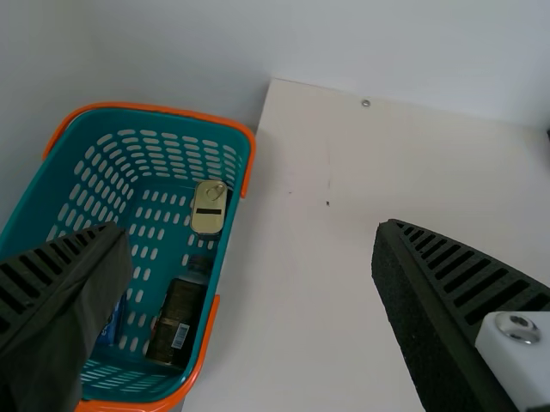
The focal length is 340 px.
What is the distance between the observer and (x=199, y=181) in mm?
594

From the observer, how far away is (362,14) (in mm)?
460

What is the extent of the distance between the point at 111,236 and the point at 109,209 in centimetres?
50.9

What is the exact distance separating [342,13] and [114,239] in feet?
1.558

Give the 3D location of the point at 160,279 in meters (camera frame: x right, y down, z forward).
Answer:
(-0.194, 0.133, 0.566)

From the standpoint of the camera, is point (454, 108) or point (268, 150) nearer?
point (268, 150)

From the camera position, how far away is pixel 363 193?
19.67 inches

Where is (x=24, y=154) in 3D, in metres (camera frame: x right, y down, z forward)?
(-0.379, -0.071, 0.502)

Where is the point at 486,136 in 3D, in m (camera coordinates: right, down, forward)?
(0.357, -0.108, 0.560)

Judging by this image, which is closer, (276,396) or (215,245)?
(276,396)

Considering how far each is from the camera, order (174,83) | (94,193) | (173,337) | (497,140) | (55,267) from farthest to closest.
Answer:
1. (174,83)
2. (497,140)
3. (94,193)
4. (173,337)
5. (55,267)

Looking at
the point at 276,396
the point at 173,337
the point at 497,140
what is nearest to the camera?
the point at 276,396

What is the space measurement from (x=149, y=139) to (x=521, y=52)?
1.865 ft

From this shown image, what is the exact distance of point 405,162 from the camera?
527 millimetres

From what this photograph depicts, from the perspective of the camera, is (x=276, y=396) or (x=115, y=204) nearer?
(x=276, y=396)

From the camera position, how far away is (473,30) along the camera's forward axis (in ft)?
1.483

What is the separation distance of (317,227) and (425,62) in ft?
0.997

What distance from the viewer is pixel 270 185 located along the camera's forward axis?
1.628 feet

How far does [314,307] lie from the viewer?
1.391 ft

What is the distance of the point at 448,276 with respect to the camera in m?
0.084

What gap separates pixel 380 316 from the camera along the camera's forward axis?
1.390 ft

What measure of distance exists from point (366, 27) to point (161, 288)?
51.6 cm

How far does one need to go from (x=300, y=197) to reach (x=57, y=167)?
331 mm
